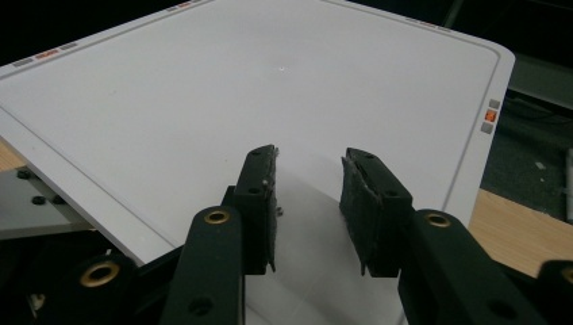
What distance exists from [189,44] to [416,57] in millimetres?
156

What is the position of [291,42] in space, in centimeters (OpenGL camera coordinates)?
(0.4, 8.5, -21.0)

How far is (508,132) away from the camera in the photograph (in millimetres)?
1381

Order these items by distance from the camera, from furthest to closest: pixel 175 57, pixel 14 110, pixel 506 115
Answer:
pixel 506 115, pixel 175 57, pixel 14 110

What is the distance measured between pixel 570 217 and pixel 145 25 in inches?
54.43

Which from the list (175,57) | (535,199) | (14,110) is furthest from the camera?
(535,199)

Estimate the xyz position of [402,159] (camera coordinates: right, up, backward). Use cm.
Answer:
(5.4, 0.1, -13.7)

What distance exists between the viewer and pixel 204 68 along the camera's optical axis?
0.592ft

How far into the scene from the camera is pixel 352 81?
181 millimetres

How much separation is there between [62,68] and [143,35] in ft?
0.183

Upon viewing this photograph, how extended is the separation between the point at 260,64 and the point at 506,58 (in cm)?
16.9

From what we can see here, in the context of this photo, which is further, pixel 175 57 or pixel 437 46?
pixel 437 46

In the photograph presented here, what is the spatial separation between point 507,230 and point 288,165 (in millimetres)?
300

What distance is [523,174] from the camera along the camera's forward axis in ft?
3.919

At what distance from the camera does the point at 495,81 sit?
180mm

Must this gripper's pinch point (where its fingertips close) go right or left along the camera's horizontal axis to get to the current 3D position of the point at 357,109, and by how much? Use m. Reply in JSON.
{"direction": "right", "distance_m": 0.031}

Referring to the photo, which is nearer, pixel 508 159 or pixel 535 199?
pixel 535 199

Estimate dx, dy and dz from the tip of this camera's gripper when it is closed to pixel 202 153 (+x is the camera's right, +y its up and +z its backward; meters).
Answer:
(-0.047, 0.010, -0.022)

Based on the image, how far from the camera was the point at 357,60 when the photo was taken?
19.8 centimetres

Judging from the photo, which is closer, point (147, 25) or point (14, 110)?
point (14, 110)

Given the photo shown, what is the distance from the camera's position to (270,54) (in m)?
0.197

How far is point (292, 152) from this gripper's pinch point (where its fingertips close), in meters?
0.030

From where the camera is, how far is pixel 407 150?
0.142m

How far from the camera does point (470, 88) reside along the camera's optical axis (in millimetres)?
177

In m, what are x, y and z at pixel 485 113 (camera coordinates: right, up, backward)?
(0.108, 0.027, -0.158)

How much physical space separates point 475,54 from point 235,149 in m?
0.186

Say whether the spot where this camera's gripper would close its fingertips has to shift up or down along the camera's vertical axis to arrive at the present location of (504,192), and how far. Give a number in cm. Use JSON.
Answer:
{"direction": "down", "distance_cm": 11.1}
